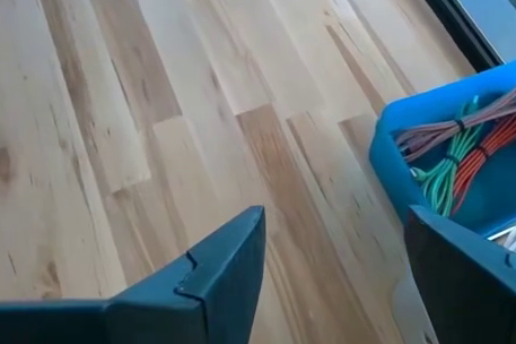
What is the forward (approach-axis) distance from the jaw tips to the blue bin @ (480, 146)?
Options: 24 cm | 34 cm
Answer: 24 cm
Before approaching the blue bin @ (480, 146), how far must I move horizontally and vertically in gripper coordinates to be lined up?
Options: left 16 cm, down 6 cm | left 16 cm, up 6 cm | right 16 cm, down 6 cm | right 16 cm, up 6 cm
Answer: right 16 cm, down 6 cm
